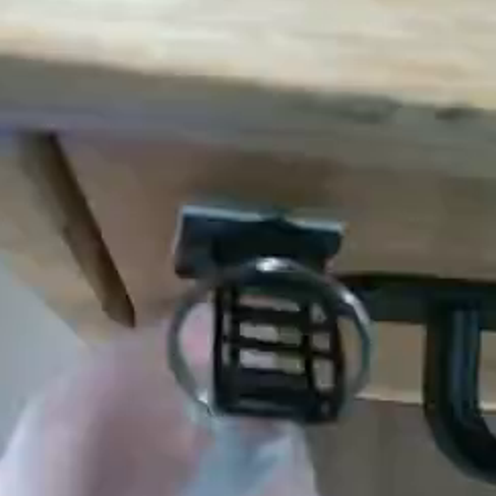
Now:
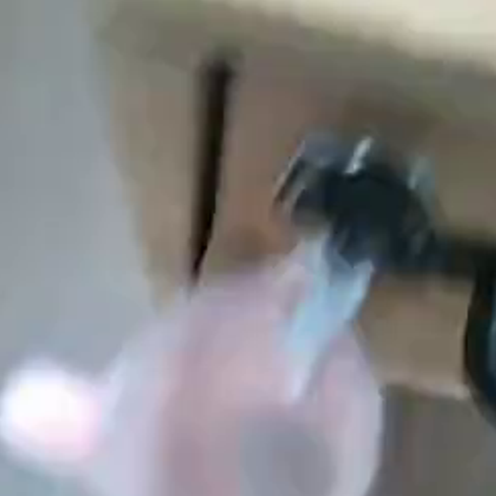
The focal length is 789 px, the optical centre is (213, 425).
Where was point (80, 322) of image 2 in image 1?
[35, 381]
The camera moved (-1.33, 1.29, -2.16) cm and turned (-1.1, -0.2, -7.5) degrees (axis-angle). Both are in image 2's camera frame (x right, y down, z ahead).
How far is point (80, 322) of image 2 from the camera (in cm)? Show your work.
In image 1: (35, 381)
Lens distortion: small
Corrected for the turn = (35, 381) rotated by (1.1, 0.2, 7.5) degrees = (46, 343)
Shift in x = 46 - 80 = -34 px
Pixels from centre = 46 - 213 = -167 px
Depth = (focal length * move right - pixels from centre * move ahead) / shift = (789 * (-1.33) - (-167) * (-2.16)) / (-34) = (-1049.37 - 360.72) / (-34) = -1410.09 / (-34) = 41.5 cm
